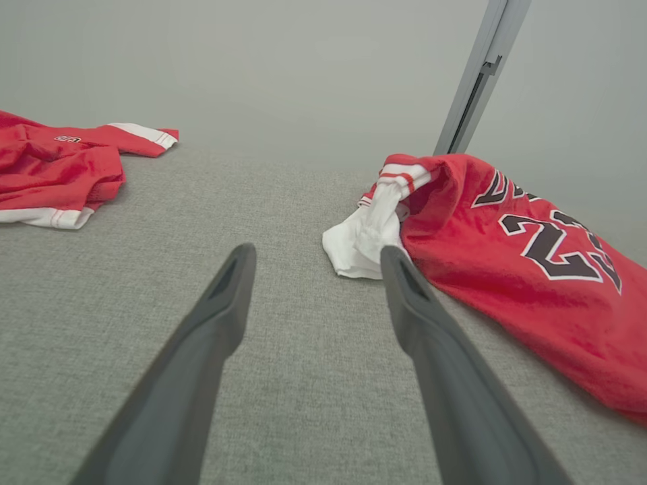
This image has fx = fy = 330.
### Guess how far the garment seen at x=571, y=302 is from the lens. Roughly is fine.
It's about 0.20 meters away.

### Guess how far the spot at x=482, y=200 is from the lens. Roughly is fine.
It's about 0.25 meters away.

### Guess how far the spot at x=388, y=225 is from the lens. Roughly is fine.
It's about 0.21 meters away.

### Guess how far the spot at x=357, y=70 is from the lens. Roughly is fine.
It's about 0.61 meters away.

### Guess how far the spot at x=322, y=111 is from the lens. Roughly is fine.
It's about 0.66 meters away.

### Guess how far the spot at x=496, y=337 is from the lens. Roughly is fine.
It's about 0.21 meters away.

